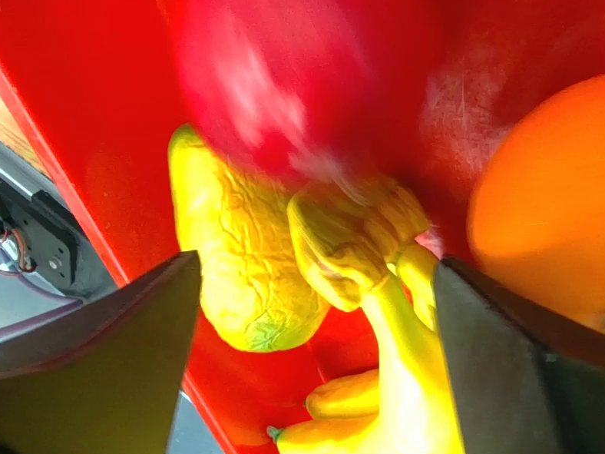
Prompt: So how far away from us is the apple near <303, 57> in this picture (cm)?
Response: Estimated at 12.1 centimetres.

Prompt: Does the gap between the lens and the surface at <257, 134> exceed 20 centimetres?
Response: No

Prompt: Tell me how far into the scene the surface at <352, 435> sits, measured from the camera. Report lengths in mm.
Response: It's about 230 millimetres away.

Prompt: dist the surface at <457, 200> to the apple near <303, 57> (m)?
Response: roughly 0.102 metres

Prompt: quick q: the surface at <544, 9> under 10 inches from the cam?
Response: Yes

